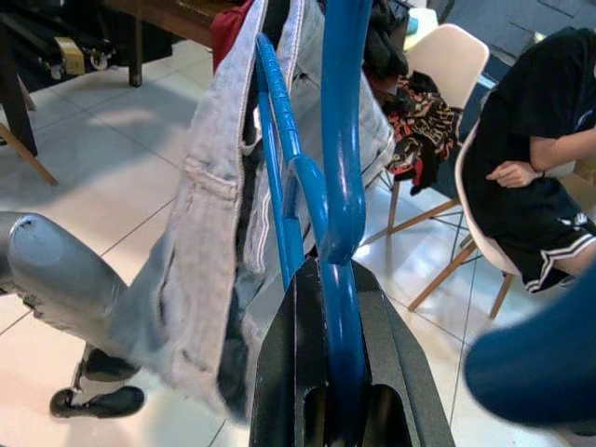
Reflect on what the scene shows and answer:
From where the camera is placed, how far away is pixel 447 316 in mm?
1298

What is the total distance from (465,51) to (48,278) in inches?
48.60

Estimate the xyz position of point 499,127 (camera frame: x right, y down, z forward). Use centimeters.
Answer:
(54.8, -24.6, 101.4)

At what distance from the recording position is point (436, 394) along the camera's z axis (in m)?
0.07

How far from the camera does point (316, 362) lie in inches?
2.58

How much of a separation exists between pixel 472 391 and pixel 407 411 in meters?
0.02

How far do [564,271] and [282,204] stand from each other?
3.506 feet

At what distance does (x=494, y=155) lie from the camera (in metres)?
1.03

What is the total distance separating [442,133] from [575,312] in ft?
4.02

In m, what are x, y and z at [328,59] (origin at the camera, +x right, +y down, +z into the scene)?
(0.005, -0.026, 0.061)

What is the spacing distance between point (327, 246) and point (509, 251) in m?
1.10

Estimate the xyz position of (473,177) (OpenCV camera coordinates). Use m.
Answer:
(0.503, -0.116, 1.069)

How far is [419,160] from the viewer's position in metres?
1.15

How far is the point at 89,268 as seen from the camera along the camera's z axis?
425 mm

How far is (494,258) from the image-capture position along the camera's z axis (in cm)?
102.2

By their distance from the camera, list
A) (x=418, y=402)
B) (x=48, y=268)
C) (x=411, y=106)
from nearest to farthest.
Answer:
(x=418, y=402)
(x=48, y=268)
(x=411, y=106)

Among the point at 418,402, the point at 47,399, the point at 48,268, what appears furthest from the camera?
the point at 47,399

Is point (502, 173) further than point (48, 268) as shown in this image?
Yes

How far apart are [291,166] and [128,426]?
0.98m

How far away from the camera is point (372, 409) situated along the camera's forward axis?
66 millimetres

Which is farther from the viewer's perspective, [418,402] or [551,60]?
[551,60]

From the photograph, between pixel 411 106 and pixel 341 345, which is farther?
pixel 411 106

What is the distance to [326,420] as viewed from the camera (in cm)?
6.5
